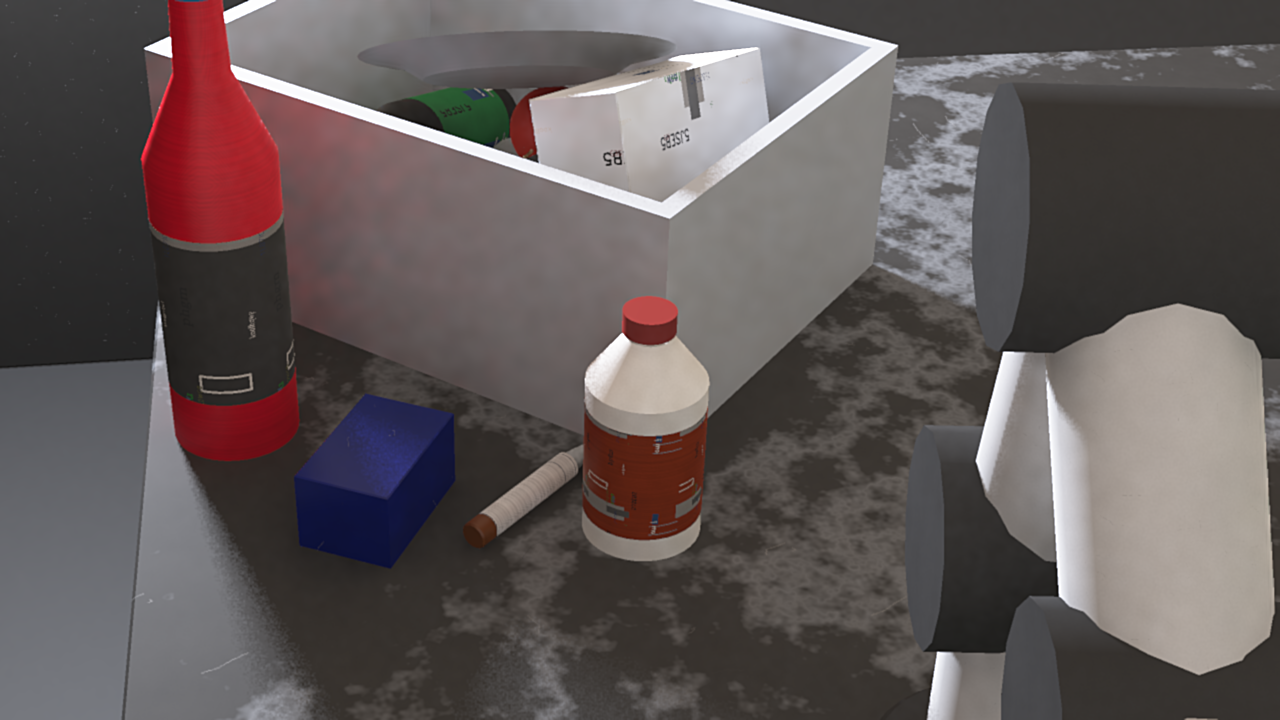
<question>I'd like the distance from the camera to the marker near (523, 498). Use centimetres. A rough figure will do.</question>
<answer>about 109 cm</answer>
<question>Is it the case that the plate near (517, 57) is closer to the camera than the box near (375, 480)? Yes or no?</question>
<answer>no</answer>
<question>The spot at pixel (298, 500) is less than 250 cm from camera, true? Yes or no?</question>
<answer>yes</answer>
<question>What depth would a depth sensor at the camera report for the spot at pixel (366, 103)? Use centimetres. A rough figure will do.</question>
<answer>about 143 cm</answer>
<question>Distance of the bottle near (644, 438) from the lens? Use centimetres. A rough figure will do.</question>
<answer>about 102 cm</answer>
